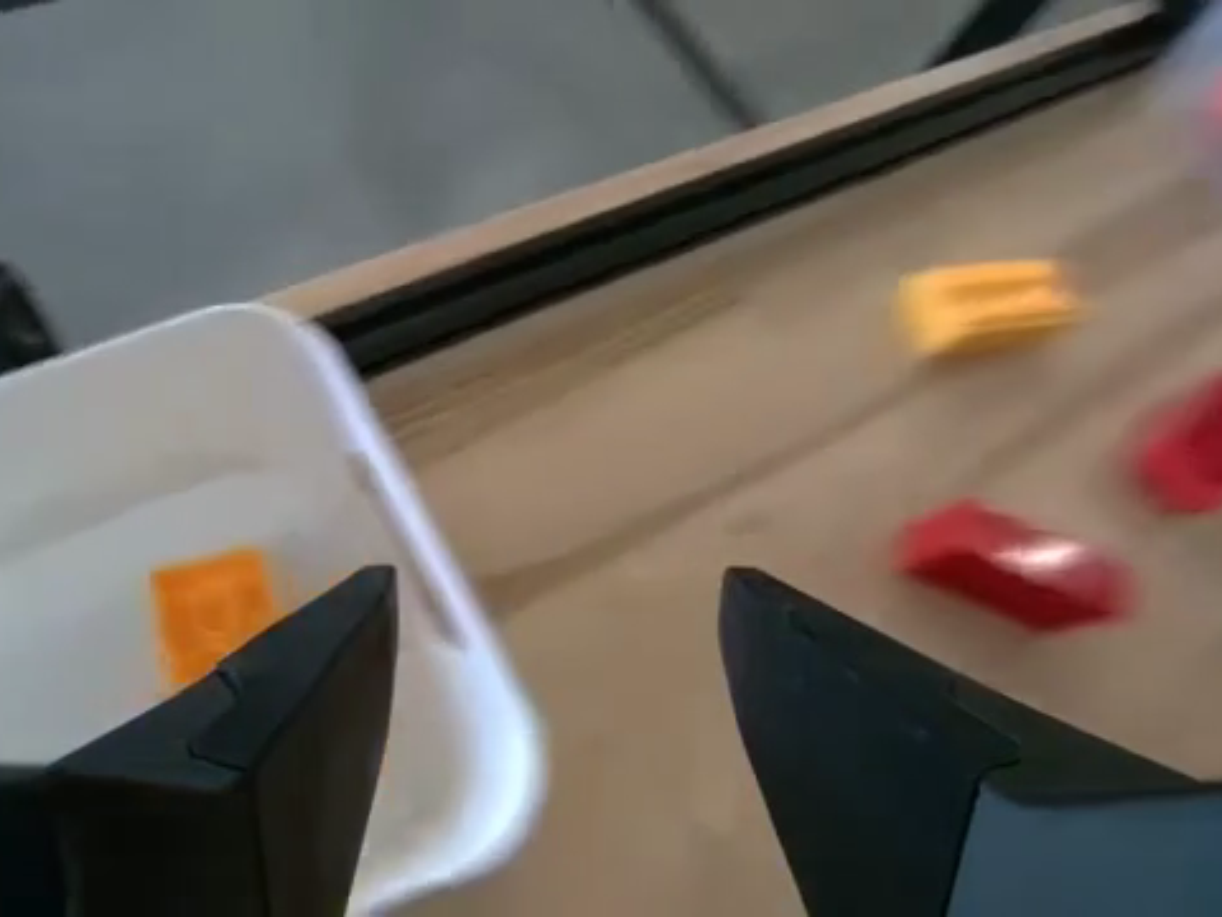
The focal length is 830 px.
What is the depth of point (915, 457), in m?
0.317
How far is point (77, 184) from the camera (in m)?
1.234
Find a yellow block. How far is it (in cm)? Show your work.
Location: (976, 306)
Edge pixels: (903, 315), (1073, 296)
Size in the image = √((1073 - 903)² + (315 - 296)²) = 171 px
Actual size ≈ 6.9 cm
Distance = focal length · actual size / size in the image = 830 · 6.9 / 171 = 33.5 cm
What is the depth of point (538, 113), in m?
1.450
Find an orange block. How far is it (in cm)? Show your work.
Location: (212, 589)
Edge pixels: (160, 630), (273, 602)
Size in the image = √((273 - 160)² + (630 - 602)²) = 116 px
Actual size ≈ 3.0 cm
Distance = focal length · actual size / size in the image = 830 · 3.0 / 116 = 21.5 cm
